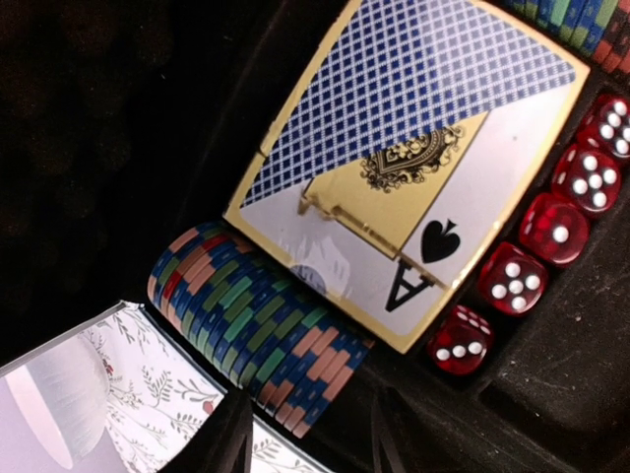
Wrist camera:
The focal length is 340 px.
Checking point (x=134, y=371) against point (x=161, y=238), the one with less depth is point (x=161, y=238).
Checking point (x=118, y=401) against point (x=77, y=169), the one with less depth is point (x=77, y=169).
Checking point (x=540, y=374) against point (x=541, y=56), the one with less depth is point (x=541, y=56).
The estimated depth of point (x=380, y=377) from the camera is 4.3 inches.
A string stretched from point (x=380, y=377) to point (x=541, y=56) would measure 4.3 inches.
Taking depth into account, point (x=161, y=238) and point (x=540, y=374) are 5.3 inches apart.
